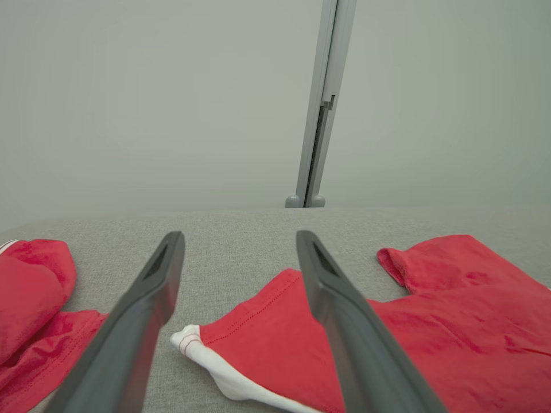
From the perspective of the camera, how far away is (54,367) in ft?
0.580

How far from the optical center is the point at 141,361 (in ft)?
0.206

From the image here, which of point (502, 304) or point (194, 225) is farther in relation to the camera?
point (194, 225)

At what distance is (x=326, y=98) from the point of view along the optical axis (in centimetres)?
70.6

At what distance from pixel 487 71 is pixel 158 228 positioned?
2.820 ft

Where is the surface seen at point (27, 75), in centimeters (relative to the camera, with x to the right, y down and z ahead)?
(-52.1, -28.0, 54.0)

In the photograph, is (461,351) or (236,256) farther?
(236,256)

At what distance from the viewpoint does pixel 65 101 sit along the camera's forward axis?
0.578 metres

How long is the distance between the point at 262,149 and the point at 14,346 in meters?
0.630

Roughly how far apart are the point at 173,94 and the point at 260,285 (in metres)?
0.524

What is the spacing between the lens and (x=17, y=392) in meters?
0.158

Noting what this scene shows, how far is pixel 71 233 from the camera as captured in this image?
34.7 centimetres

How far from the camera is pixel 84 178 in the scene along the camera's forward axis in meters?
0.662

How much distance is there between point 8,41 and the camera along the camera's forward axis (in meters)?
0.505

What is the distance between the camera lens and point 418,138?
0.797m

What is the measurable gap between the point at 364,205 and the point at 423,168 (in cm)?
18.7

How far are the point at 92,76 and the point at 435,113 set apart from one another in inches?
32.63

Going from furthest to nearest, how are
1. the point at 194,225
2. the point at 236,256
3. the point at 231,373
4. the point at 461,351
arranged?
the point at 194,225 → the point at 236,256 → the point at 461,351 → the point at 231,373

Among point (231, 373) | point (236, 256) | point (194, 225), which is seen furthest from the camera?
point (194, 225)

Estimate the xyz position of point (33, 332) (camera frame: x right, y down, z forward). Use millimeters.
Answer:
(-175, 92, 179)

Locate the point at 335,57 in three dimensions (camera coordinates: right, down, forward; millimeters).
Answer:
(133, -338, 665)

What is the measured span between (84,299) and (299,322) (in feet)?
0.656

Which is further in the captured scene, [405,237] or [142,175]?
[142,175]
